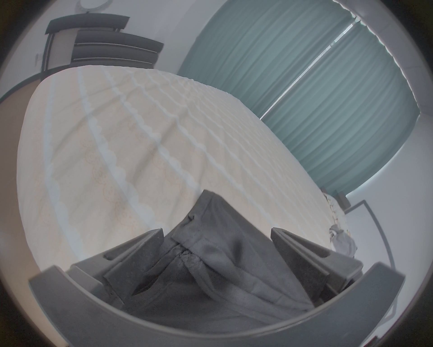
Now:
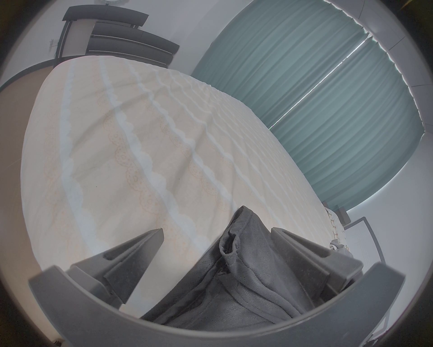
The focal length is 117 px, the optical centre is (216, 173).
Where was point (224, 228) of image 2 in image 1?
[186, 214]
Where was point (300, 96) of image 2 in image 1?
[289, 83]
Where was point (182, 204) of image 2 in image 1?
[142, 193]
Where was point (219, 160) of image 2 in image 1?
[189, 151]
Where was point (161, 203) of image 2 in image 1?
[121, 193]
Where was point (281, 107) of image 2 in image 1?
[271, 95]
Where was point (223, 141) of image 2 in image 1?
[197, 132]
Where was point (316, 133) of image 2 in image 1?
[309, 119]
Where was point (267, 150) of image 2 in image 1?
[253, 138]
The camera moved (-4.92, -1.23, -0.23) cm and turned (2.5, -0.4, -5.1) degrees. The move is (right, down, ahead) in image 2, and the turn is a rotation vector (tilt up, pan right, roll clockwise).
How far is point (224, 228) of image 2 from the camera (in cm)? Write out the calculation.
Same point in image 1: (186, 214)
Lens distortion: small
Corrected for the turn = (186, 214) rotated by (-2.5, 0.4, 5.1) degrees = (183, 217)
Parallax in x = 183 - 224 = -41 px
Pixels from centre = 183 - 216 = -33 px
Depth = (focal length · move right - pixels from centre · move ahead) / parallax = (117 · (-4.92) - (-33) · (-0.23)) / (-41) = (-575.64 - 7.59) / (-41) = -583.23 / (-41) = 14.2 cm
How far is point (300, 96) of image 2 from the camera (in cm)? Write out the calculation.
Same point in image 1: (289, 83)
Lens distortion: too large to triangulate
Depth by eye ≈ 107.3 cm
